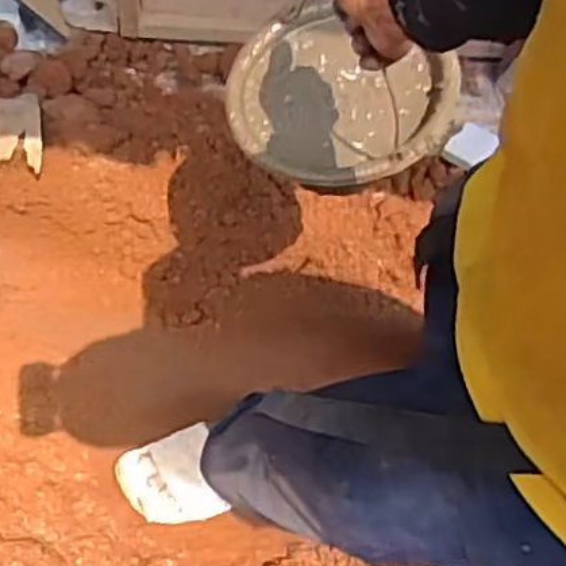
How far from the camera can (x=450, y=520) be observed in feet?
1.923

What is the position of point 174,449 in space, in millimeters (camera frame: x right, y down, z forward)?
(-158, 239, 1203)

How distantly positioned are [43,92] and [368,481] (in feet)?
4.032

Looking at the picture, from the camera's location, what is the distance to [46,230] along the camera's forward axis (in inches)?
54.92

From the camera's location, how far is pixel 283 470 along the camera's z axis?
0.723m

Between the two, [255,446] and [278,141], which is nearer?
[255,446]

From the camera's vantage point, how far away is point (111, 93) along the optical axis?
168.9 cm

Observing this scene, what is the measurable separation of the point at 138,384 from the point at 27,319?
0.696ft

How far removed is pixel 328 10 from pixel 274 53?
8.6cm

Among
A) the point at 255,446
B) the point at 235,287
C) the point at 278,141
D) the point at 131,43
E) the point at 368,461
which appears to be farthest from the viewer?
the point at 131,43

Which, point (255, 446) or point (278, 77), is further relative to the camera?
point (278, 77)

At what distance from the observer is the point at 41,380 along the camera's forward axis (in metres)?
1.263

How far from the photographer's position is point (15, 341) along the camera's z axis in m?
1.299

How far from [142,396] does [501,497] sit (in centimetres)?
83.0

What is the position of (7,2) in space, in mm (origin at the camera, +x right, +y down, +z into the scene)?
(-611, -624, 1734)

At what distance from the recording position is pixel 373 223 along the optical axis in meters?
1.633

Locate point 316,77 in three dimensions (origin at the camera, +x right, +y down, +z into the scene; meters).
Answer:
(0.041, -0.255, 1.010)

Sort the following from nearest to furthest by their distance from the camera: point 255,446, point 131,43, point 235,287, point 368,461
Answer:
point 368,461 → point 255,446 → point 235,287 → point 131,43

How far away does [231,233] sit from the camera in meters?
1.454

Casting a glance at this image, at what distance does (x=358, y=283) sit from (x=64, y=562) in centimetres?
70.2

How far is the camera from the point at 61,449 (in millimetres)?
1188

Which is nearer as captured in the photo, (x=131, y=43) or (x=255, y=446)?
(x=255, y=446)

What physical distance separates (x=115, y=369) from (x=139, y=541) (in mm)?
279
